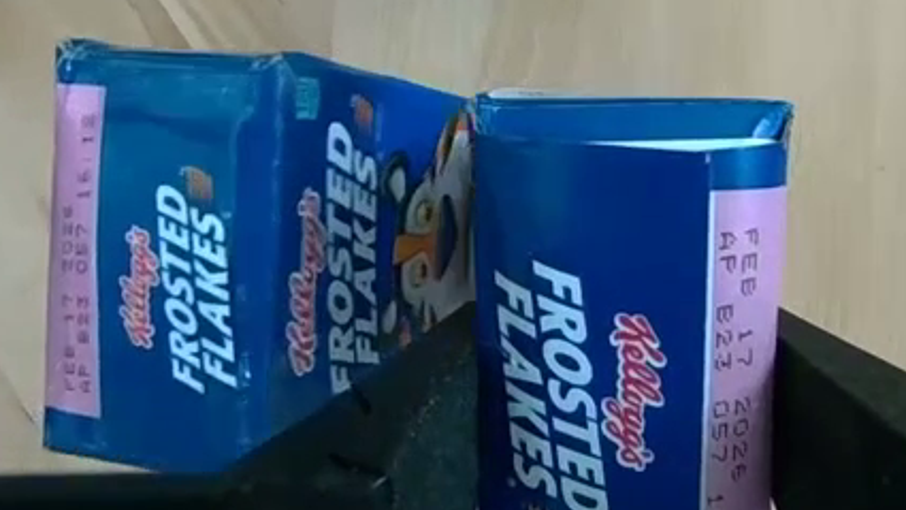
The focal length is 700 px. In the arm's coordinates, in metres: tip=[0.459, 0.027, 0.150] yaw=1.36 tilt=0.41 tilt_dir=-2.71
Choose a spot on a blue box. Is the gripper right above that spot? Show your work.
Blue box: pixel (261, 259)
Spot straight below the gripper: (623, 326)
Error right in the picture ≈ -0.055 m
Error up in the picture ≈ 0.010 m
Picture right, in the arm's axes = (cos(yaw), sin(yaw)) = (cos(1.36), sin(1.36)) = (0.209, 0.978)
Picture up, in the arm's axes = (-sin(yaw), cos(yaw)) = (-0.978, 0.209)
Move = error right * picture right + error up * picture up = -0.055 * (0.209, 0.978) + 0.010 * (-0.978, 0.209) = (-0.021, -0.052) m
New position = tip + move = (0.459, 0.027) + (-0.021, -0.052) = (0.438, -0.025) m
Distance to move = sqrt((-0.021)^2 + (-0.052)^2) = 0.056 m
Lined up (within 0.02 m)? 0.056 >= 0.02, so no
